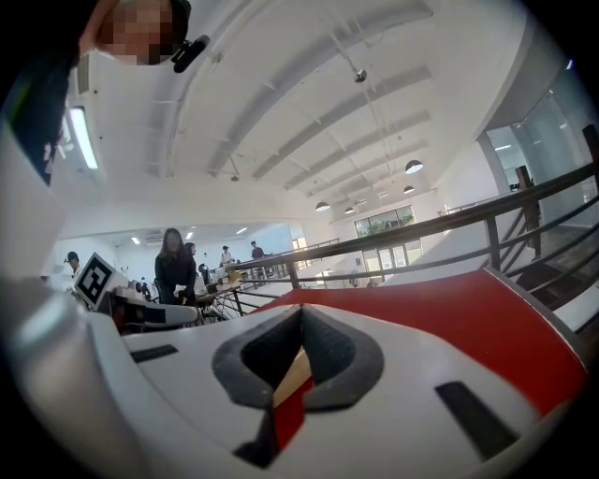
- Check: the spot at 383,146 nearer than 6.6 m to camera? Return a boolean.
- True
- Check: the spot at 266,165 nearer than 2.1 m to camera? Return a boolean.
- False
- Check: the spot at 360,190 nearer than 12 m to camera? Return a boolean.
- True
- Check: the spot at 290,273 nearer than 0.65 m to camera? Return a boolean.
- False
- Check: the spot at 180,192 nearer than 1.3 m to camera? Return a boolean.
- False
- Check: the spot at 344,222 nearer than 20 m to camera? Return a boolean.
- True
